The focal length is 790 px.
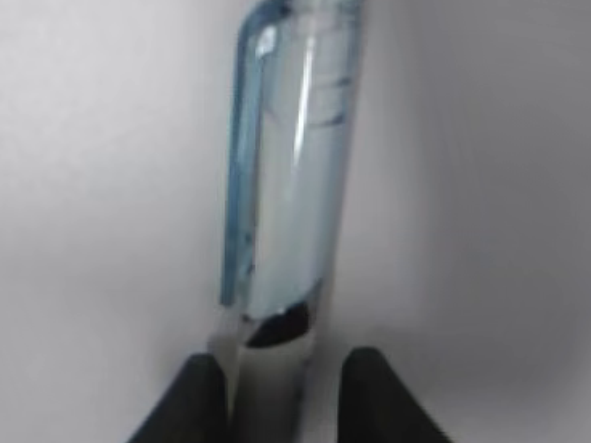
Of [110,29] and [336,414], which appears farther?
[336,414]

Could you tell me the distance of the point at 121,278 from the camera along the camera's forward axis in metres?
0.115

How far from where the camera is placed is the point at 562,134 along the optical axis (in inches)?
4.38

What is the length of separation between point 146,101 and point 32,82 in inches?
0.59

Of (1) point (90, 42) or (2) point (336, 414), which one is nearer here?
(1) point (90, 42)

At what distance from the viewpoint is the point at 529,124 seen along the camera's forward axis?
110 mm

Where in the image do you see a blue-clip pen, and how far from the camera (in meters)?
(291, 182), 0.103 meters

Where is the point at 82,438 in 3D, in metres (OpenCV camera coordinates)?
(-0.033, 0.034, 0.123)

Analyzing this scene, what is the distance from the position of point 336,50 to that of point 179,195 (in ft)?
0.098

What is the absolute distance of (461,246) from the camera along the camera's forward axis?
0.116 meters

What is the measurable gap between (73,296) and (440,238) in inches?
2.15

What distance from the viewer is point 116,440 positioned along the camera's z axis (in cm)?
12.4

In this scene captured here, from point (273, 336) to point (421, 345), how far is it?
0.083 ft

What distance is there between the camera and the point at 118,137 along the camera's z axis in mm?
108

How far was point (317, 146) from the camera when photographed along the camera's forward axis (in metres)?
0.103

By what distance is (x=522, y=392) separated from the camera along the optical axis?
0.125 metres

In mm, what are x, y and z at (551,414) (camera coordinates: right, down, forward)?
(41, 31, 127)
